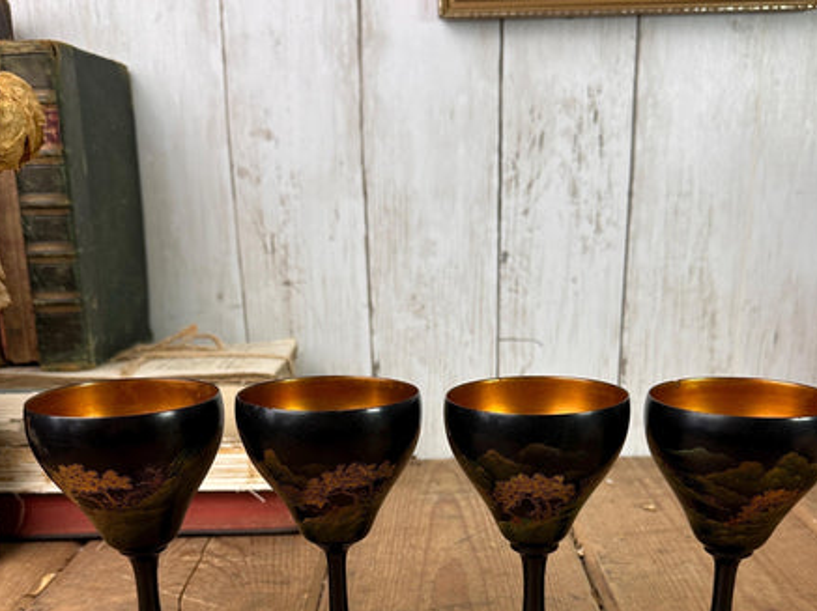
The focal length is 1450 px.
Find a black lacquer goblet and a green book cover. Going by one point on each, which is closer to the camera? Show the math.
Black lacquer goblet: pixel (735, 512), depth ≈ 51.6 cm
Green book cover: pixel (81, 206), depth ≈ 73.7 cm
Compare the depths: 51.6 < 73.7
Answer: black lacquer goblet
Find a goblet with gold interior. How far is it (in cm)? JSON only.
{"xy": [137, 512], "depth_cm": 52.3}
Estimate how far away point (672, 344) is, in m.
0.861
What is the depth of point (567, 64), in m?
0.806
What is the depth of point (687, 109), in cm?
81.3
